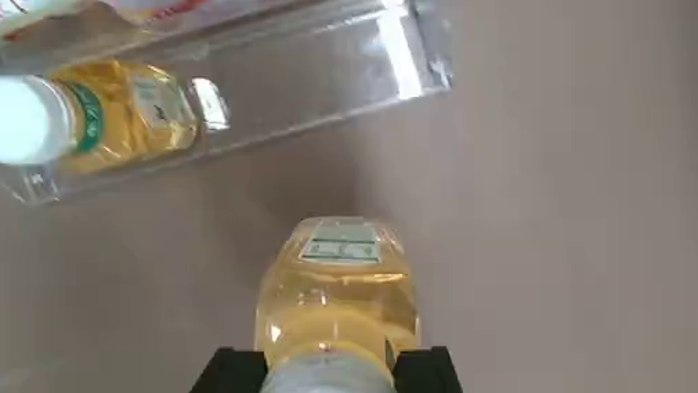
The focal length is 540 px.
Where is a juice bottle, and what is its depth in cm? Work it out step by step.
Pixel: (94, 116)
Edge pixels: (73, 67), (88, 172)
Span in the image = sqrt((88 - 73)^2 + (172 - 67)^2) = 106 px
Actual span ≈ 5.7 cm
Depth = focal length * actual span / span in the image = 540 * 5.7 / 106 = 29.0 cm
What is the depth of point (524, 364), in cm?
43.3
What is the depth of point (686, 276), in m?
0.422
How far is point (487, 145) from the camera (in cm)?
40.2
